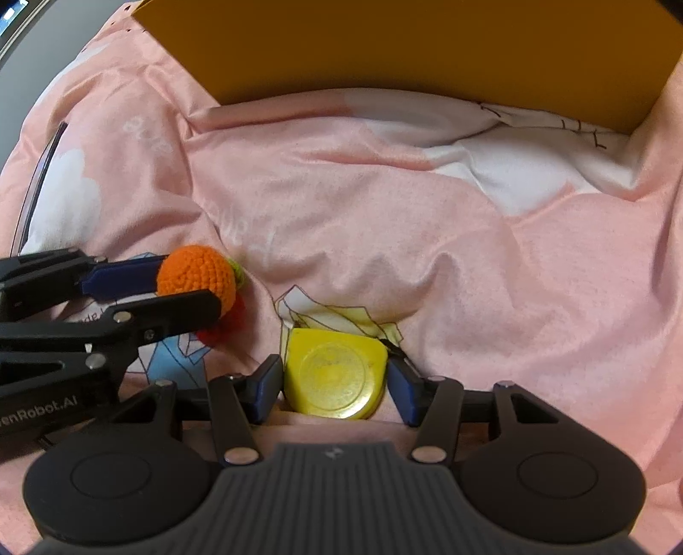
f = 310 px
The spot at x=94, y=350 is how far from the spot at x=227, y=176, in cm? Tell me briefly. -> About 13.8 centimetres apart.
Roughly how far is the spot at x=581, y=175 from the spot at x=466, y=483 in the actual scene, in cm? Tell me briefly. -> Roughly 17.8 centimetres.
how far away is the spot at x=94, y=350 from the camera in this shot
Use cm. Answer in a sentence. -> I'd say 8.1 centimetres.
Figure out whether the spot at x=581, y=175 or the spot at x=223, y=123 is nearer the camera. Answer in a sentence. -> The nearer one is the spot at x=581, y=175.
How much is the distance from the spot at x=561, y=298 to the spot at x=334, y=39, in cm? Tell me briefly. -> roughly 17.6 centimetres
Guess how far the spot at x=334, y=39 is from the lens. Use cm. Tell me briefly. -> Around 13.7 centimetres.
